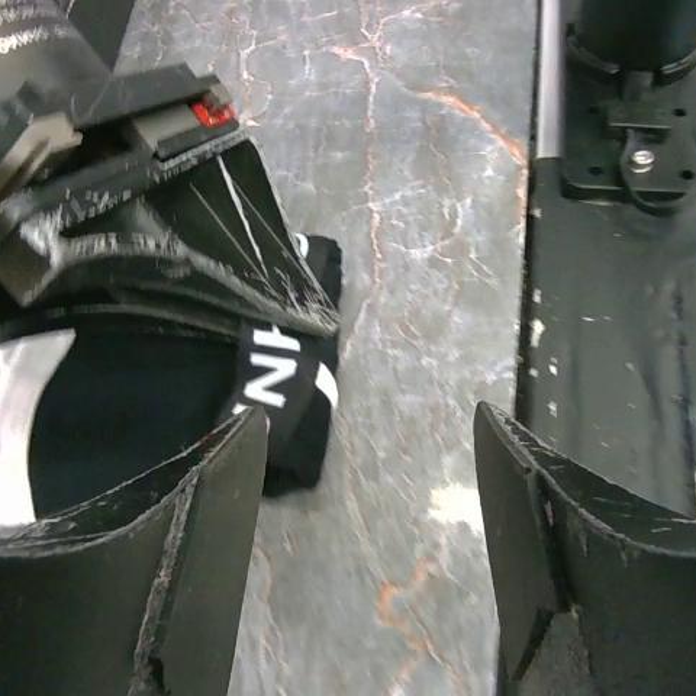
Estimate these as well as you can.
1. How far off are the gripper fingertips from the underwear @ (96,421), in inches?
4.8 inches
